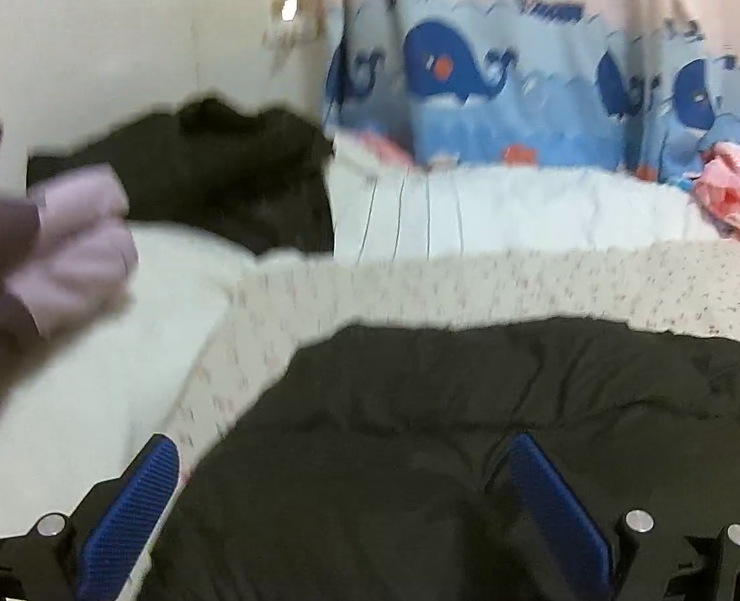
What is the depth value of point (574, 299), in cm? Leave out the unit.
48.0
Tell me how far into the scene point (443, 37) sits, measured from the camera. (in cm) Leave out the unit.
85.0
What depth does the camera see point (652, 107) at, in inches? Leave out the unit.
31.4
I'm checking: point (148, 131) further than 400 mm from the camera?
Yes.
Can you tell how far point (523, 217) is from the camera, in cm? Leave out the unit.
69.7
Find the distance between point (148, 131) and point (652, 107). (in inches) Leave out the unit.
45.2
